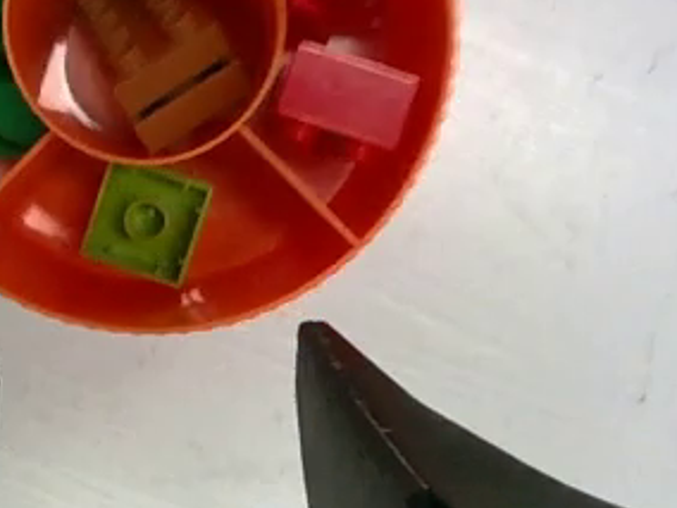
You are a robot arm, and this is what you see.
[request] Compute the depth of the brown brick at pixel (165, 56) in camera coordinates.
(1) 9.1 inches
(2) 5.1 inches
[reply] 1
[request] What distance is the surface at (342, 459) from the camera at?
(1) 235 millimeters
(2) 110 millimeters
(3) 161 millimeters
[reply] 2
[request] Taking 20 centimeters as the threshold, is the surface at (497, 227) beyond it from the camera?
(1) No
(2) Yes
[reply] 2
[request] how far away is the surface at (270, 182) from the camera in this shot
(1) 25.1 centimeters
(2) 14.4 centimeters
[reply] 1
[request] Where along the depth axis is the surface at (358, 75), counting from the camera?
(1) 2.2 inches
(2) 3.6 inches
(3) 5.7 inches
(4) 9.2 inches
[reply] 4
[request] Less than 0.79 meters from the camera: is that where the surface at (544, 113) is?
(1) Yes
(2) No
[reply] 1
